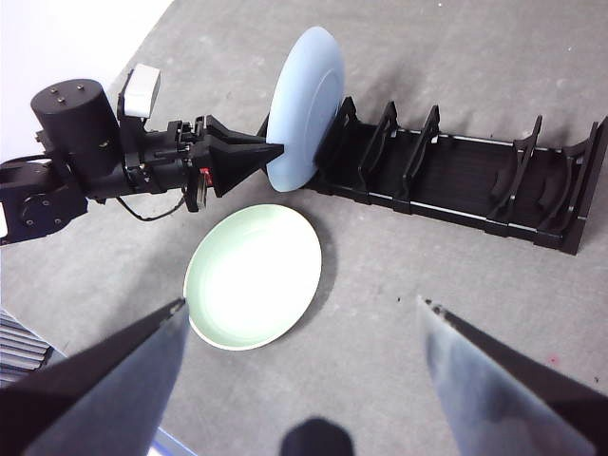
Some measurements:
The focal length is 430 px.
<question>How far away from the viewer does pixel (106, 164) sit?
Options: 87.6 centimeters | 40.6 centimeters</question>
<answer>40.6 centimeters</answer>
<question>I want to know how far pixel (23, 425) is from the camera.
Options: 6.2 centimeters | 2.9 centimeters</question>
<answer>6.2 centimeters</answer>
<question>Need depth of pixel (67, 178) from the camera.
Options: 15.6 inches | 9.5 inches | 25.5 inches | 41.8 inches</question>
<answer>15.6 inches</answer>
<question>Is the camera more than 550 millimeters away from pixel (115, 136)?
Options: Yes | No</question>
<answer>No</answer>
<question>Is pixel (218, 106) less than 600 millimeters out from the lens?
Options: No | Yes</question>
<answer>No</answer>
